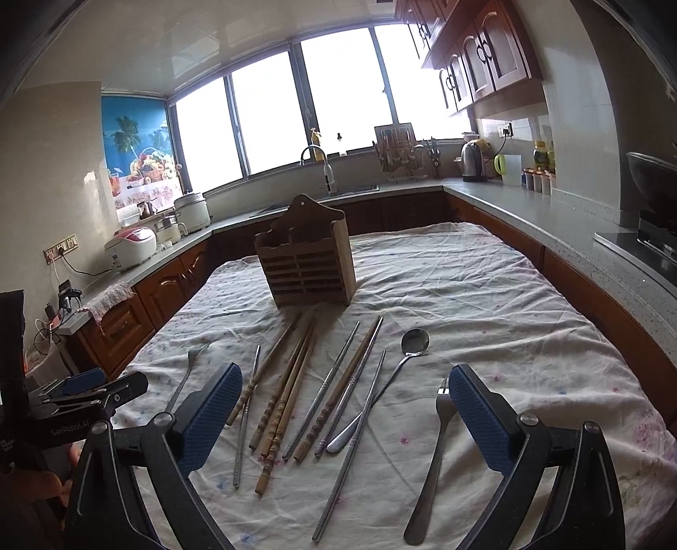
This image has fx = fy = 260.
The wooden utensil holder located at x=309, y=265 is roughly 6 in across.
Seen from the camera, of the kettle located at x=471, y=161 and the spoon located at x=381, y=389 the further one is the kettle.
